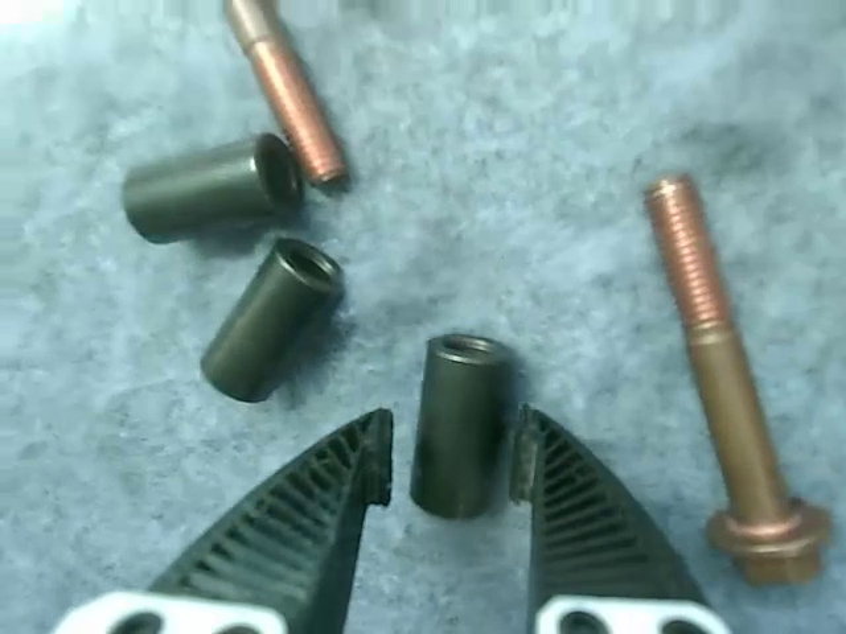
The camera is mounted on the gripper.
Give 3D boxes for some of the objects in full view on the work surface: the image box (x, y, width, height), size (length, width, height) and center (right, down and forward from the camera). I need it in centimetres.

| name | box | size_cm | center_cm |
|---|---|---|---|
| dark metal cylinder | [123, 133, 180, 110] | [3.4, 1.6, 1.5] | [-4.4, -2.7, 13.0] |

